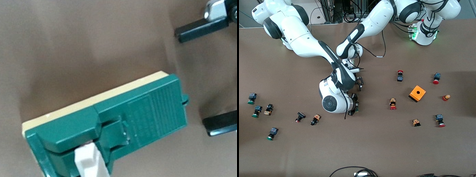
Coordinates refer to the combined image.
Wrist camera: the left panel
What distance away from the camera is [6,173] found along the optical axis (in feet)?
0.656

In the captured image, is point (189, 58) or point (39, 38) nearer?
point (39, 38)

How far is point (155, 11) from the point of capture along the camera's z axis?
0.205 metres

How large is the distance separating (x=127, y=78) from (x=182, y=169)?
0.375 ft

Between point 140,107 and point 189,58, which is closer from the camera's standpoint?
point 140,107

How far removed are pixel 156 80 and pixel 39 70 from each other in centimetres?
8.6

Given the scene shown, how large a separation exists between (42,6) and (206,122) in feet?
0.557

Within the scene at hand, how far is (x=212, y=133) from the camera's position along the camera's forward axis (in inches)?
9.12

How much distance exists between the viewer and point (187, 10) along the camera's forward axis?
8.40 inches

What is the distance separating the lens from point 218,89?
0.243m

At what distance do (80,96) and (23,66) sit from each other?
46 millimetres

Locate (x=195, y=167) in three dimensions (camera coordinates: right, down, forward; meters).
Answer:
(0.078, 0.080, 0.261)

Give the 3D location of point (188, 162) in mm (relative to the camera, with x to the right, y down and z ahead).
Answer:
(70, 74, 256)

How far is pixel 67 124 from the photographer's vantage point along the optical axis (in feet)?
0.578

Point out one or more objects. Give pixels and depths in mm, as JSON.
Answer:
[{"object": "switch", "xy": [128, 121], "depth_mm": 190}]

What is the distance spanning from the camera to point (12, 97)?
188 millimetres

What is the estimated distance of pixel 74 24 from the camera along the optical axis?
189 mm

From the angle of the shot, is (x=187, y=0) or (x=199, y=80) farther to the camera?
(x=199, y=80)
